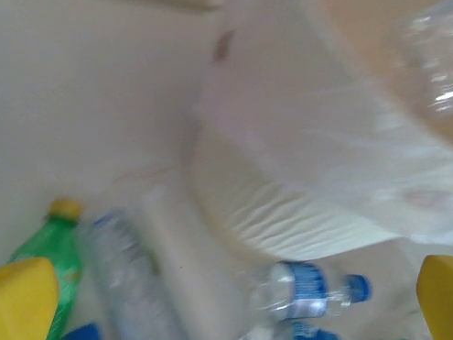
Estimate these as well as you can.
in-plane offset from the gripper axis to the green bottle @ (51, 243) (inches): left 6.3, down 5.7
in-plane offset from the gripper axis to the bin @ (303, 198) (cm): right 5.3, down 8.6
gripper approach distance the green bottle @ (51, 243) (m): 0.175
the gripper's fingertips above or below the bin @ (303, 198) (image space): below
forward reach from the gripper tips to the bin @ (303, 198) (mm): 160
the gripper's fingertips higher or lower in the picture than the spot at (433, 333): higher
